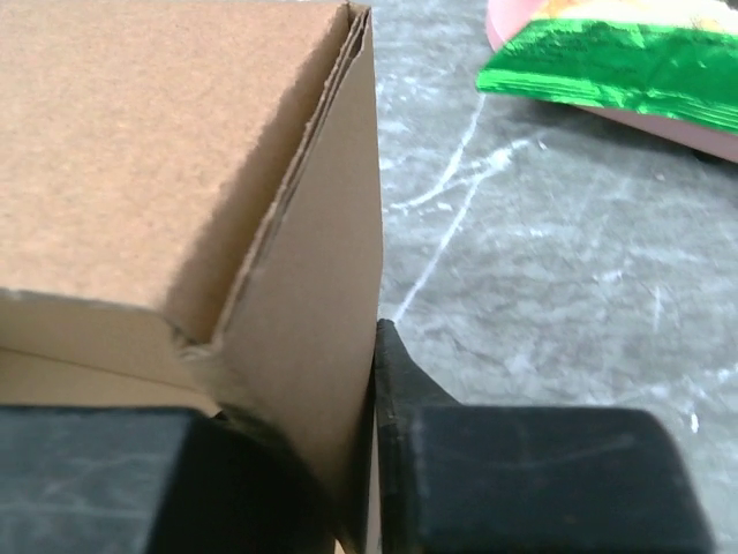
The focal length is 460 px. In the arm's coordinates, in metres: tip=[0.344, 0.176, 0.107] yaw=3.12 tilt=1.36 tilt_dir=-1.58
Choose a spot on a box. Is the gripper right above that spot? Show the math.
Box: at (190, 212)
Where the gripper would land: (361, 330)
Offset right in the image ≈ -0.006 m
Offset up in the image ≈ -0.024 m (as if seen from straight overhead; perspective puts the point's pixel above the landing spot)
Image right, in the arm's axes = (cos(yaw), sin(yaw)) = (cos(3.12), sin(3.12)) = (-1.000, 0.022)
Image up, in the arm's axes = (-sin(yaw), cos(yaw)) = (-0.022, -1.000)
Move = offset right × image right + offset up × image up = -0.006 × (-1.000, 0.022) + (-0.024) × (-0.022, -1.000) = (0.007, 0.024) m
New position = tip + move = (0.344, 0.176) + (0.007, 0.024) = (0.351, 0.200) m
Distance to move = √(0.007² + 0.024²) = 0.025 m
Lined up (within 0.02 m)? 0.025 ≥ 0.02, so no
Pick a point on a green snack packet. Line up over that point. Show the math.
Green snack packet: at (641, 57)
Where the gripper would land: (361, 330)
Offset right in the image ≈ 0.142 m
Offset up in the image ≈ 0.158 m
Image right, in the arm's axes = (cos(yaw), sin(yaw)) = (cos(3.12), sin(3.12)) = (-1.000, 0.022)
Image up, in the arm's axes = (-sin(yaw), cos(yaw)) = (-0.022, -1.000)
Move = offset right × image right + offset up × image up = 0.142 × (-1.000, 0.022) + 0.158 × (-0.022, -1.000) = (-0.145, -0.155) m
New position = tip + move = (0.344, 0.176) + (-0.145, -0.155) = (0.199, 0.021) m
Distance to move = √((-0.145)² + (-0.155)²) = 0.212 m
Lined up already (within 0.02 m)? 0.212 ≥ 0.02, so no
